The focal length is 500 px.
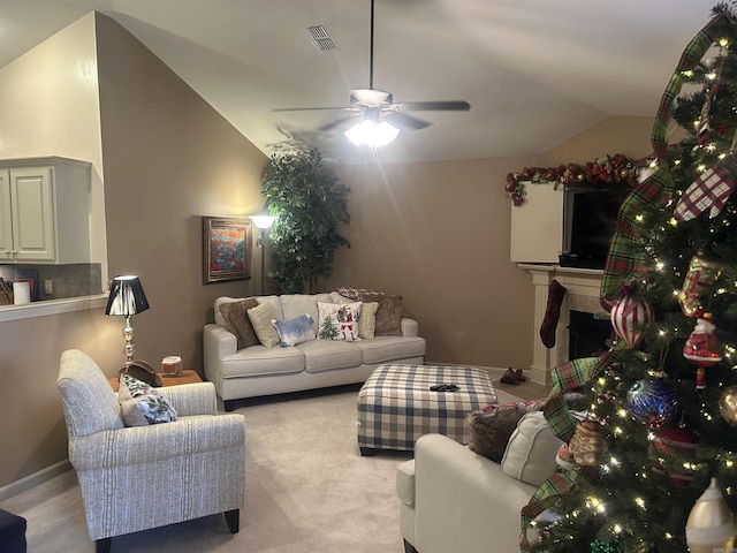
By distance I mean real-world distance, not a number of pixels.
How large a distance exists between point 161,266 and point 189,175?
0.92 m

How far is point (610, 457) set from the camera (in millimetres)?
1239

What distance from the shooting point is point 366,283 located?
607 cm

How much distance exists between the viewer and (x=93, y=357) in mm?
3576

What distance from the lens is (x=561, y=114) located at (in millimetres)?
4492

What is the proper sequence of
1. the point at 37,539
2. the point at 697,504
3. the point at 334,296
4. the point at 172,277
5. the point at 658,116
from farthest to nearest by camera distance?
the point at 334,296 > the point at 172,277 > the point at 37,539 > the point at 658,116 > the point at 697,504

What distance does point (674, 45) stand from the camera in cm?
252

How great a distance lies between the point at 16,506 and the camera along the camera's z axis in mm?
2832

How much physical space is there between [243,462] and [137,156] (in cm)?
278

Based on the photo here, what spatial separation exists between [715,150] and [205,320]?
4.62 metres

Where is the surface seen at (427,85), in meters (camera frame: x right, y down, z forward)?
(0.50, -1.59, 4.14)

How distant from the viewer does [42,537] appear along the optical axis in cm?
250

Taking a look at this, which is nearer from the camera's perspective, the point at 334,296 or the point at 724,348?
the point at 724,348

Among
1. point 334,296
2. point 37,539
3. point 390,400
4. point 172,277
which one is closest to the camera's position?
point 37,539

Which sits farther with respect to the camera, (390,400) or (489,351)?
(489,351)

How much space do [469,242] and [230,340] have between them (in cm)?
281

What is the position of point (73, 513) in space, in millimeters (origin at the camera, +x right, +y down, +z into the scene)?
(-1631, 1307, 2736)

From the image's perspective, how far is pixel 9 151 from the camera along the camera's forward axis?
4.11 m

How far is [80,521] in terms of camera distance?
2648 mm

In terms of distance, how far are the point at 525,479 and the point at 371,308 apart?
11.0 feet

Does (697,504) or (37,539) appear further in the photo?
(37,539)

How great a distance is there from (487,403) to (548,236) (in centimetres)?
219

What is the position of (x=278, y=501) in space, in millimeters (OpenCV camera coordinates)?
(-516, 1286, 2830)
